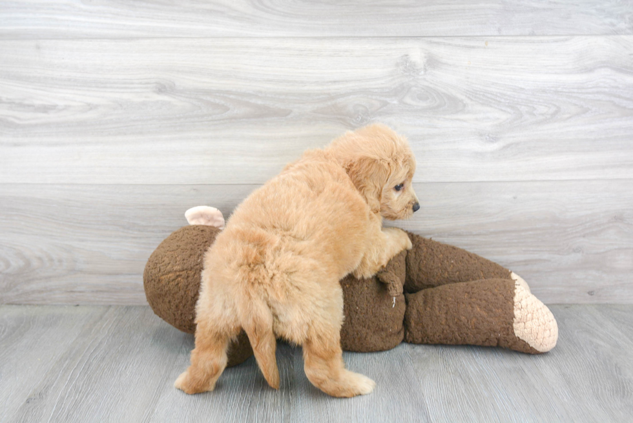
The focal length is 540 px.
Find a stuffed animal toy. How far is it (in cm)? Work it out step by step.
Location: (379, 299)
Edges: (143, 274), (553, 319)
Apparent size = sqrt((553 - 143)**2 + (319 - 274)**2) = 412 px
Physical size ~ 54.0 cm
Distance = focal length * physical size / apparent size = 540 * 54.0 / 412 = 70.8 cm
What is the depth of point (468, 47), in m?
0.767
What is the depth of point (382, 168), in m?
0.648
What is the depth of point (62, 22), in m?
0.778
